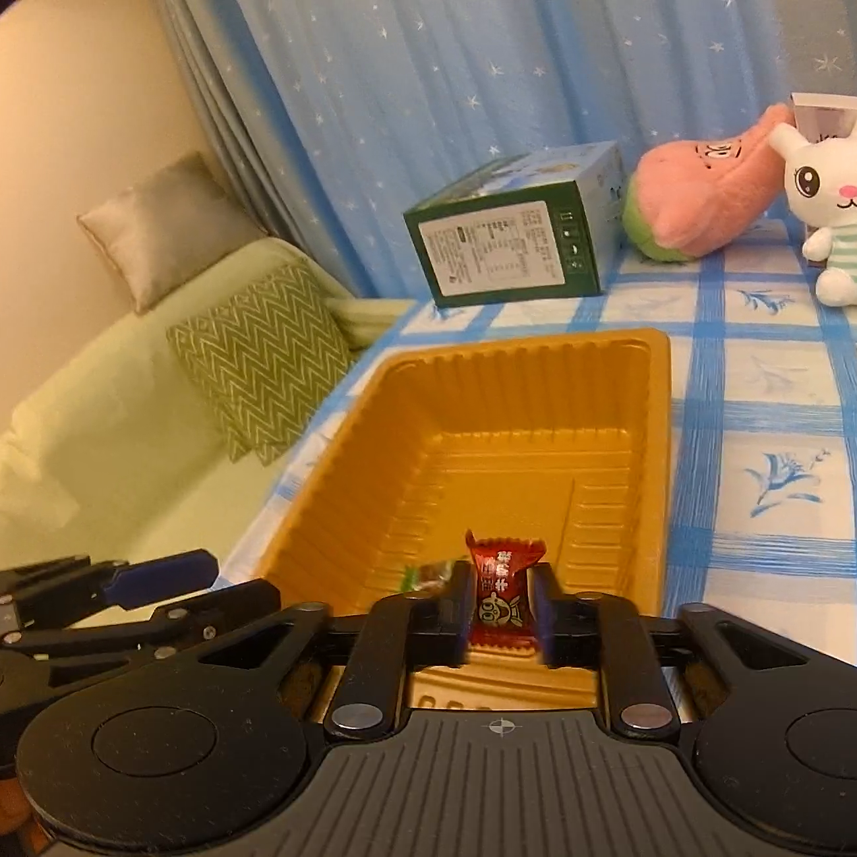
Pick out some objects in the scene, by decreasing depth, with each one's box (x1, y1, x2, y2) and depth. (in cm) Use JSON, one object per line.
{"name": "green patterned pillow", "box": [167, 264, 351, 464], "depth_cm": 105.5}
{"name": "beige pillow", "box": [78, 153, 264, 314], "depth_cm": 100.1}
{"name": "green cardboard box", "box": [404, 142, 626, 307], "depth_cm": 45.2}
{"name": "pink peach plush toy", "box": [623, 104, 794, 262], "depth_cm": 42.1}
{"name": "yellow plastic tray", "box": [258, 329, 670, 709], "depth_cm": 35.1}

